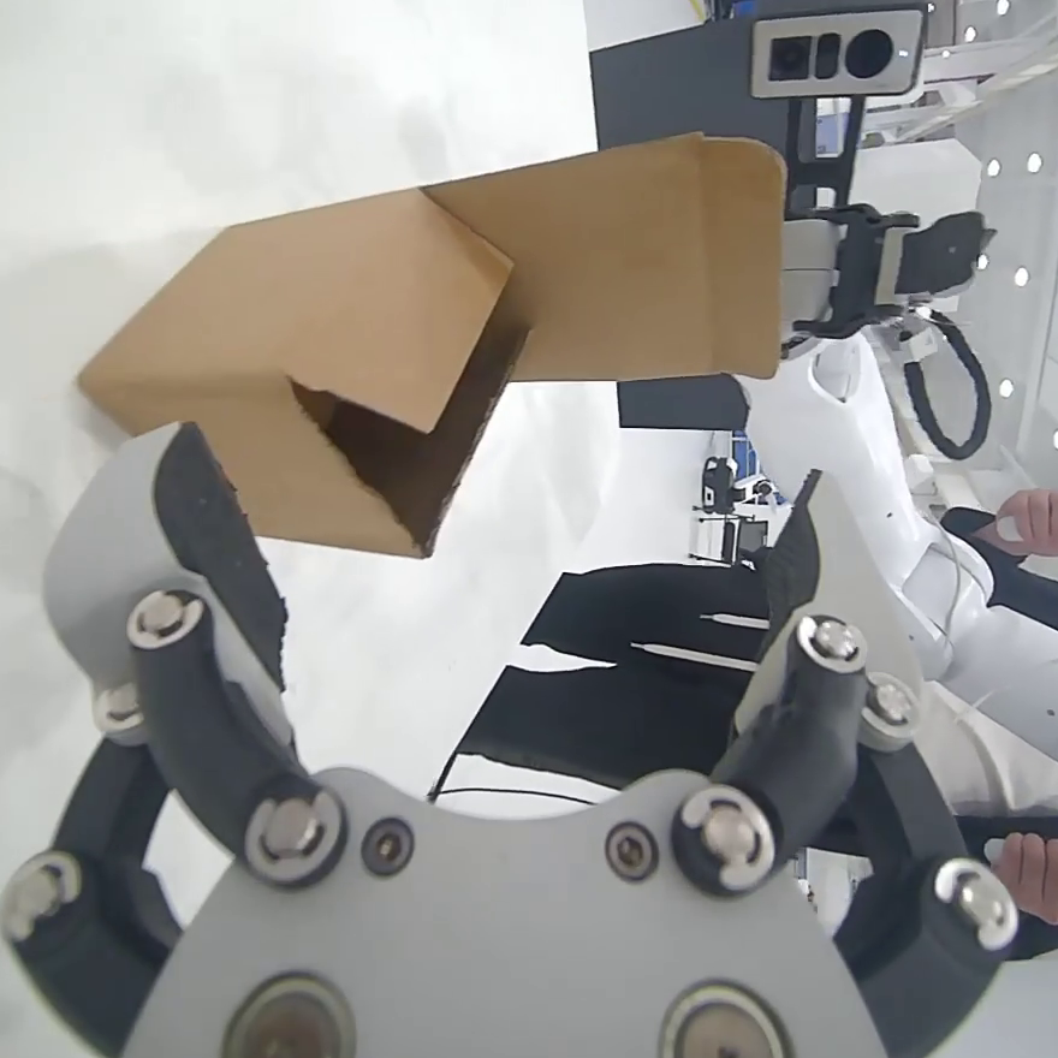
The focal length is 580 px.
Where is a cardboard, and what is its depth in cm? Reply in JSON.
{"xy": [344, 349], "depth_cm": 13.8}
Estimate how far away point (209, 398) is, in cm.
14.3
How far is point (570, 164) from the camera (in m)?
0.153
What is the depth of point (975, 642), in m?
0.472
